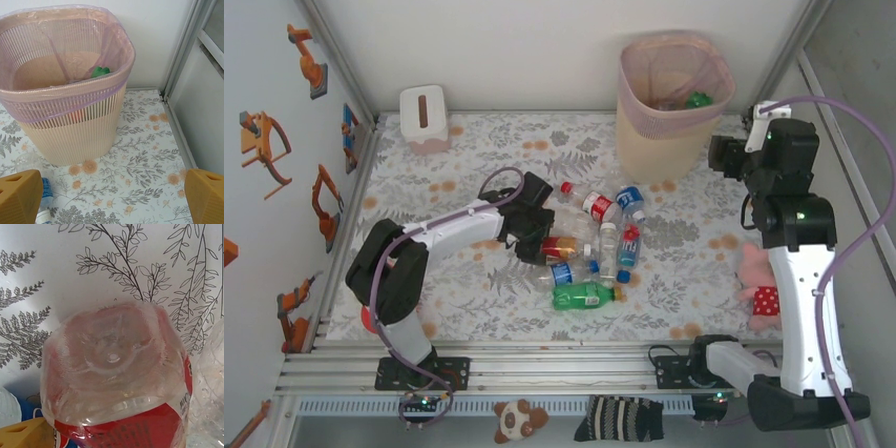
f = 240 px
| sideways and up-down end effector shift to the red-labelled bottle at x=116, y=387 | 1.0 cm to the left; 2.2 cm up. |
